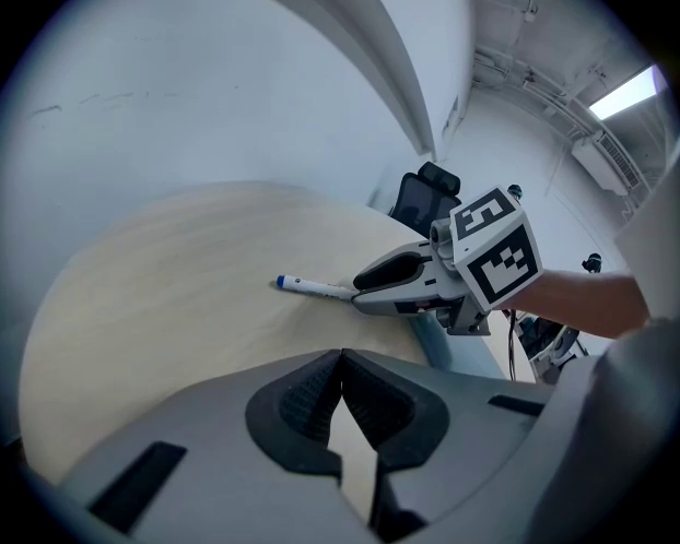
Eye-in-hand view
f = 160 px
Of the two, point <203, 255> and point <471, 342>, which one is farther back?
point <471, 342>
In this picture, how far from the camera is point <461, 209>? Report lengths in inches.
about 5.7 inches
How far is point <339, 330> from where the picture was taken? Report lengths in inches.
about 7.2 inches
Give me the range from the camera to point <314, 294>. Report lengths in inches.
about 8.2 inches
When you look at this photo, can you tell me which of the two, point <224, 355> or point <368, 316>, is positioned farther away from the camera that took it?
point <368, 316>
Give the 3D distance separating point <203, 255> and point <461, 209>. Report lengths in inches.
about 12.8 inches
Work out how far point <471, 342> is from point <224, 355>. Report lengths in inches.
about 13.7 inches
